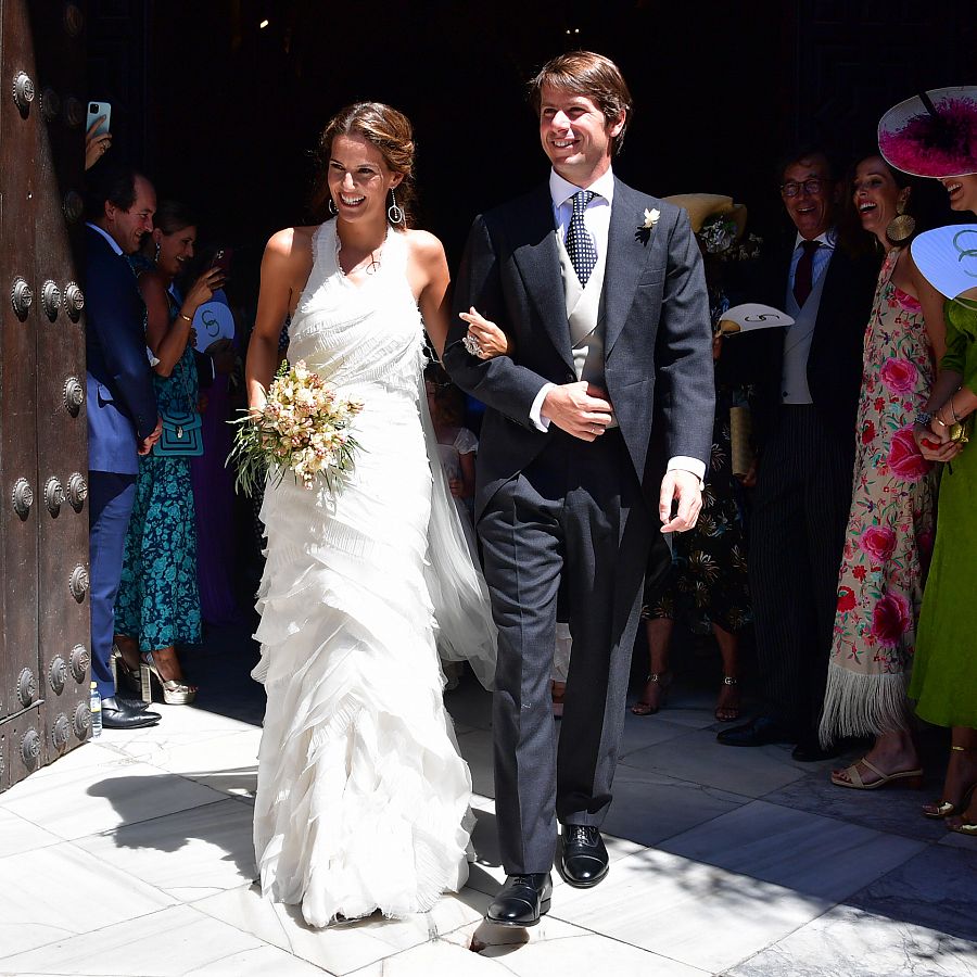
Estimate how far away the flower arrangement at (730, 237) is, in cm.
521.5
